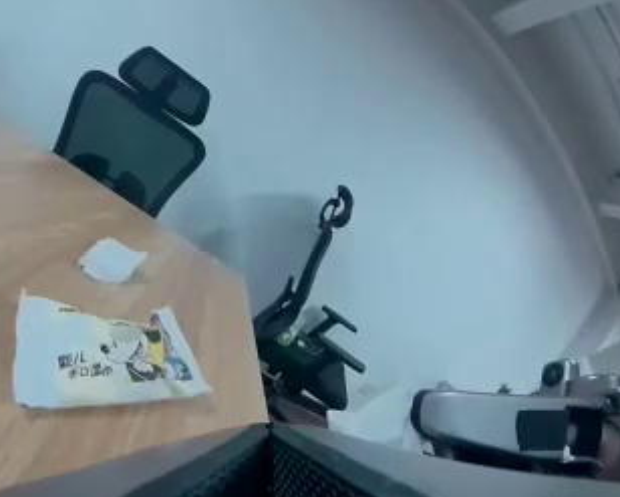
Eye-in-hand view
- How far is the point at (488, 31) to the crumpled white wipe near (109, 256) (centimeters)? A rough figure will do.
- 237 cm
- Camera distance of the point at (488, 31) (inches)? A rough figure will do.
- 65 in
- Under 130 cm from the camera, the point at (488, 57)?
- no
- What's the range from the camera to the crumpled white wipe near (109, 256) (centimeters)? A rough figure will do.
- 38 cm
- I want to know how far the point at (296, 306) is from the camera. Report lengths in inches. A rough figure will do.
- 52 in
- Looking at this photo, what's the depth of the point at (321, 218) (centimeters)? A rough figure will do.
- 145 cm
